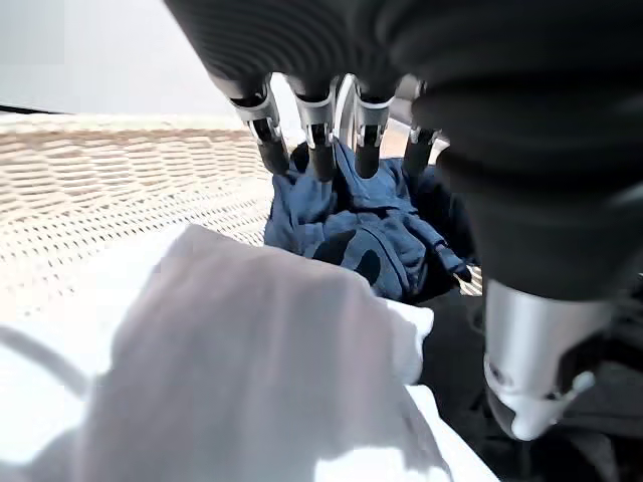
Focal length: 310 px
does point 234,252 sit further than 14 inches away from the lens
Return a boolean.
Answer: false
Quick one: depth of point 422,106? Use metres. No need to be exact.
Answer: ~0.06 metres
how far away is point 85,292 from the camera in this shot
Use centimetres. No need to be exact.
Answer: ~16 centimetres
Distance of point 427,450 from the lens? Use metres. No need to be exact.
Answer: ~0.12 metres
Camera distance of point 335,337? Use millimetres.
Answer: ~148 millimetres
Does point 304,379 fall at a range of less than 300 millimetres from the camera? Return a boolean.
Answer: true
